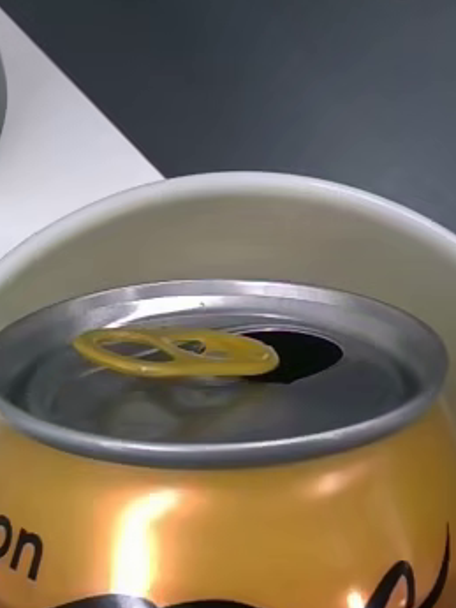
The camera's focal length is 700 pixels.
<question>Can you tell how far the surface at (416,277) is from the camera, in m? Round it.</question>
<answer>~0.21 m</answer>
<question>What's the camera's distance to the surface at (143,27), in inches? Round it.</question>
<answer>~21 in</answer>
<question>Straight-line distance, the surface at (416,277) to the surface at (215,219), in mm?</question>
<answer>~62 mm</answer>
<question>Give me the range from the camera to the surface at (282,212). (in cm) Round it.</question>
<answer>~21 cm</answer>
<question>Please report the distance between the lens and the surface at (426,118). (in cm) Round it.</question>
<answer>~53 cm</answer>
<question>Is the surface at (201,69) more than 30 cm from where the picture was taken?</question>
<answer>yes</answer>
